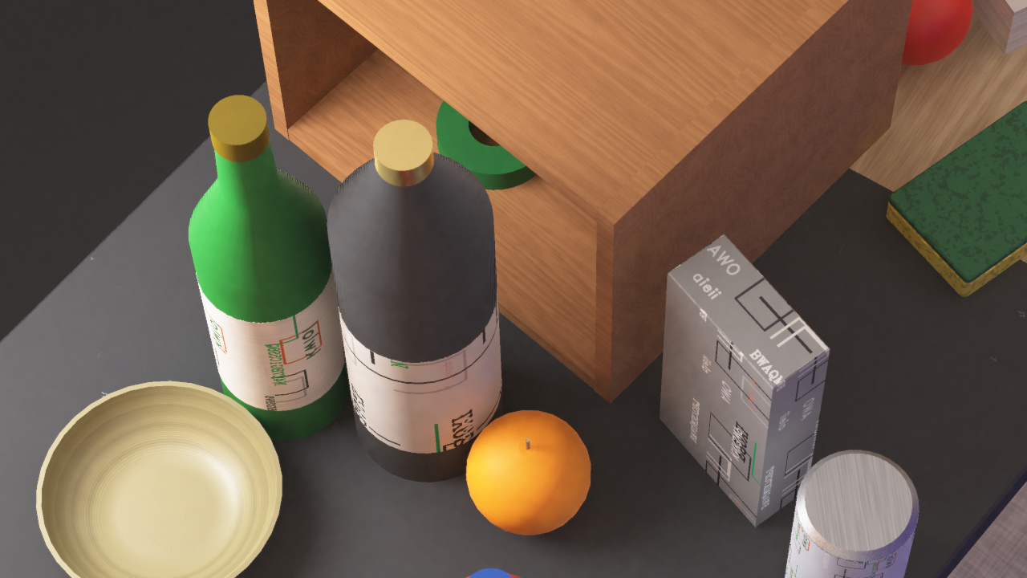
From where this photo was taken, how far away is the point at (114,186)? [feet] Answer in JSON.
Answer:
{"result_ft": 7.6}
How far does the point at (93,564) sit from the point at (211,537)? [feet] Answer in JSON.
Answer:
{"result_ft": 0.2}
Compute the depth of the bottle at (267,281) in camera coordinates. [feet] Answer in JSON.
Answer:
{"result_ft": 5.4}
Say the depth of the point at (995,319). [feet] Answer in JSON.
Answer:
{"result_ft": 6.0}
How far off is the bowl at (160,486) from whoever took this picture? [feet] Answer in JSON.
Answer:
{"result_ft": 5.9}
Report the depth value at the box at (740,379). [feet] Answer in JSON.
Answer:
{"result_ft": 5.4}
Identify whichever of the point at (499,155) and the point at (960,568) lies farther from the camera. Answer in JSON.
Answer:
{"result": "point at (960,568)"}
